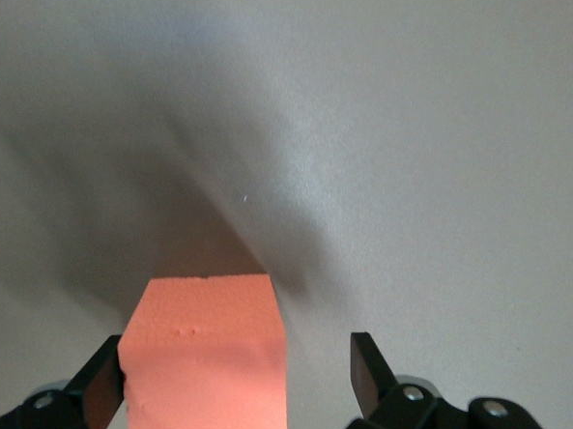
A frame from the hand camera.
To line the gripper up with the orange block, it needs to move 10 mm left.
